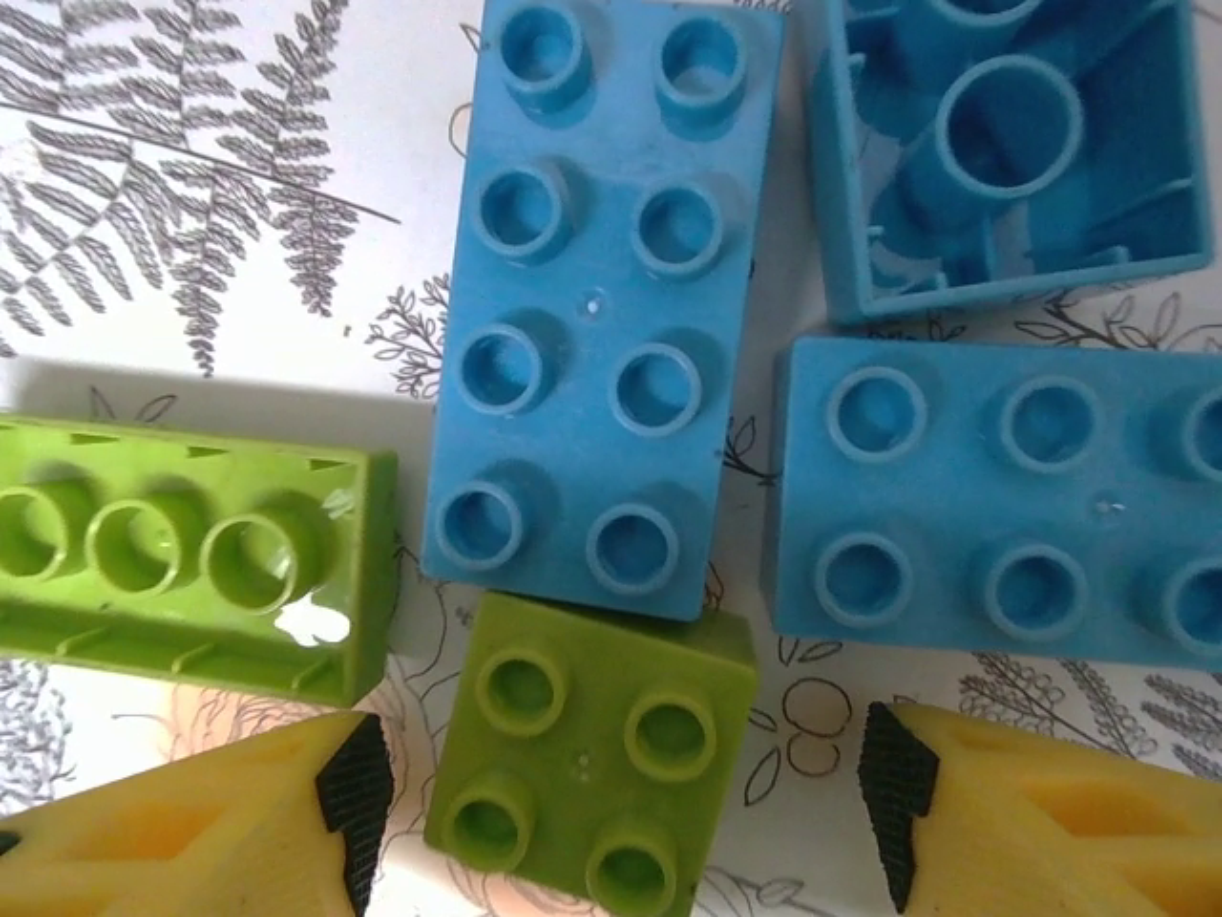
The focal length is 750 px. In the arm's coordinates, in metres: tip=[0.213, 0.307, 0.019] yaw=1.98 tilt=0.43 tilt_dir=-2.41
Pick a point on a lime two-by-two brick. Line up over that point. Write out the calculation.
Lime two-by-two brick: at (594, 767)
Going straight down, the gripper lands at: (626, 742)
Error right in the image: about -0.002 m
Error up in the image: about 0.002 m
Image right, in the arm's axes = (cos(yaw), sin(yaw)) = (cos(1.98), sin(1.98)) = (-0.398, 0.917)
Image up, in the arm's axes = (-sin(yaw), cos(yaw)) = (-0.917, -0.398)
Move = error right * image right + error up * image up = -0.002 * (-0.398, 0.917) + 0.002 * (-0.917, -0.398) = (-0.001, -0.003) m
New position = tip + move = (0.213, 0.307) + (-0.001, -0.003) = (0.212, 0.304) m
Distance to move = sqrt((-0.001)^2 + (-0.003)^2) = 0.003 m
Already lined up (within 0.02 m)? 0.003 < 0.02, so yes
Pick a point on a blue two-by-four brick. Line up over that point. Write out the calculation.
Blue two-by-four brick: at (602, 308)
Going straight down, the gripper lands at: (626, 742)
Error right in the image: about -0.001 m
Error up in the image: about 0.051 m
Image right, in the arm's axes = (cos(yaw), sin(yaw)) = (cos(1.98), sin(1.98)) = (-0.398, 0.917)
Image up, in the arm's axes = (-sin(yaw), cos(yaw)) = (-0.917, -0.398)
Move = error right * image right + error up * image up = -0.001 * (-0.398, 0.917) + 0.051 * (-0.917, -0.398) = (-0.046, -0.021) m
New position = tip + move = (0.213, 0.307) + (-0.046, -0.021) = (0.167, 0.286) m
Distance to move = sqrt((-0.046)^2 + (-0.021)^2) = 0.051 m
Already lined up (within 0.02 m)? 0.051 >= 0.02, so no
